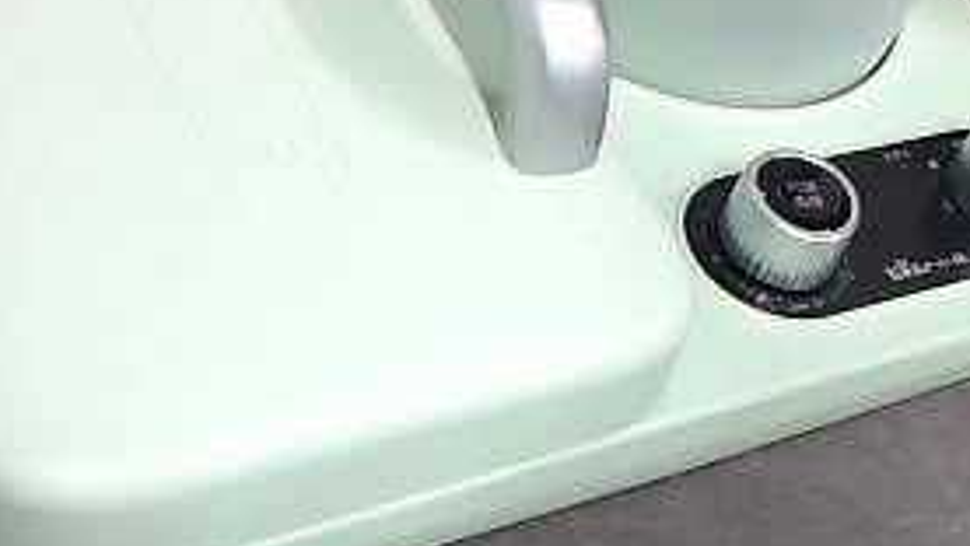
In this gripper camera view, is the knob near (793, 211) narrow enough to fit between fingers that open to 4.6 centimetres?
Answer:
Yep.
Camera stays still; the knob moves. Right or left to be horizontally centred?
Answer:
left
